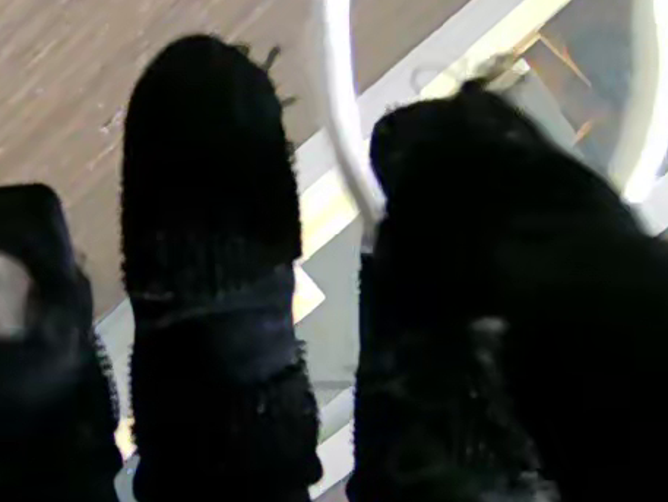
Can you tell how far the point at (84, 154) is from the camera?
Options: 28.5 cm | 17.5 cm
28.5 cm
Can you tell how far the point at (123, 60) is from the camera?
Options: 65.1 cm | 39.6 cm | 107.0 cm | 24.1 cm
24.1 cm
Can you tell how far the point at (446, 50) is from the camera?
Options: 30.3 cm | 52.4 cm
52.4 cm
